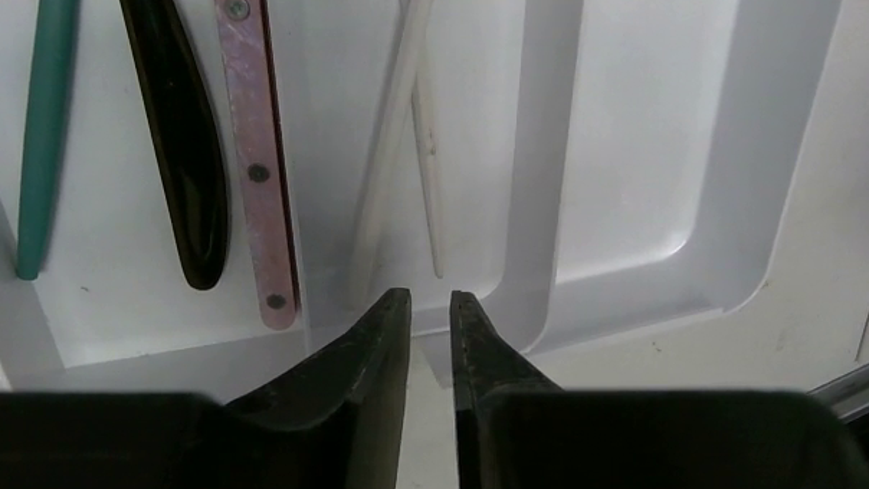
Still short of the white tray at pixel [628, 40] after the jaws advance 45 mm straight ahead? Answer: Yes
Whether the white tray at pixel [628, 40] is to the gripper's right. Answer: Yes
